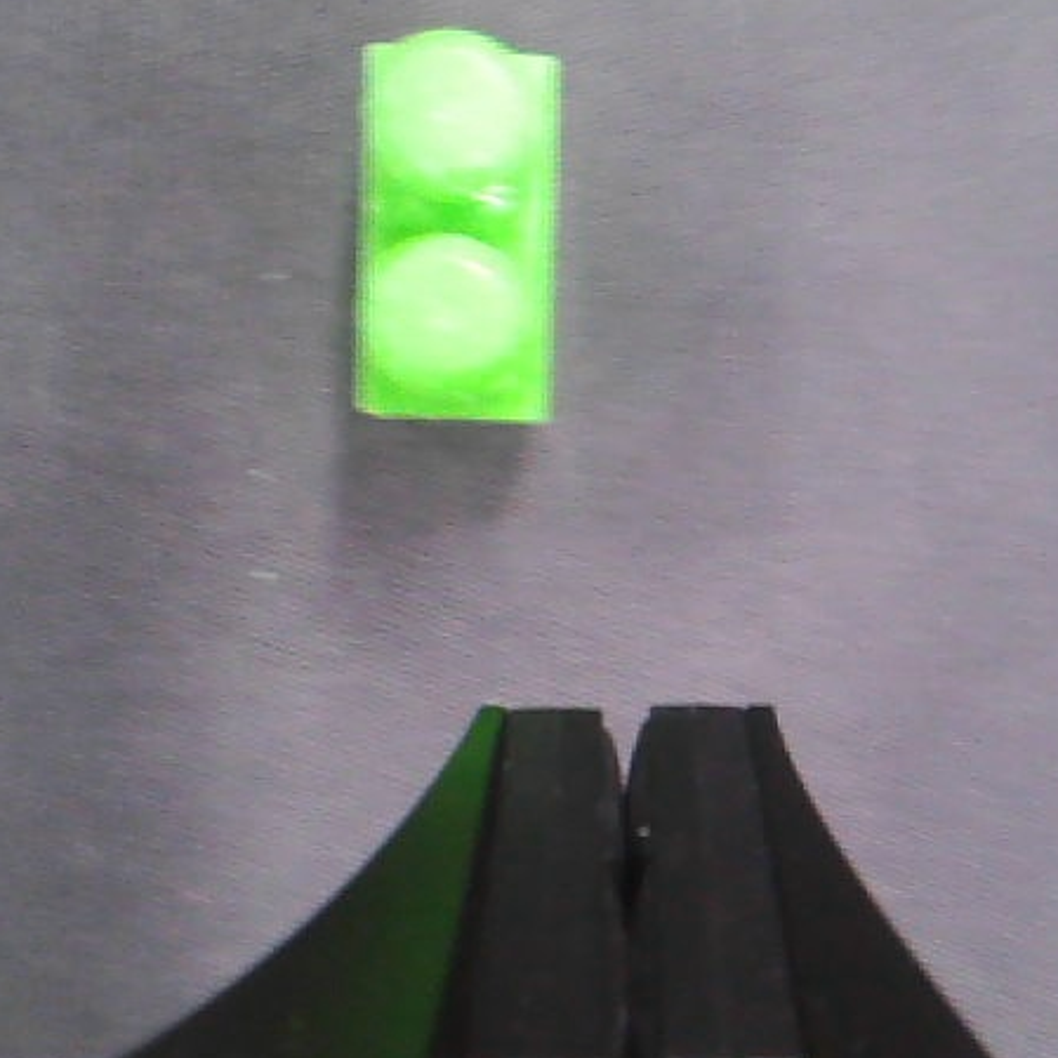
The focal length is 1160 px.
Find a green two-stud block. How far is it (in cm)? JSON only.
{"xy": [458, 227], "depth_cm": 19.3}
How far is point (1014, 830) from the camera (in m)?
0.228
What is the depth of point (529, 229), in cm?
19.8
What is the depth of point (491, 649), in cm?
22.4
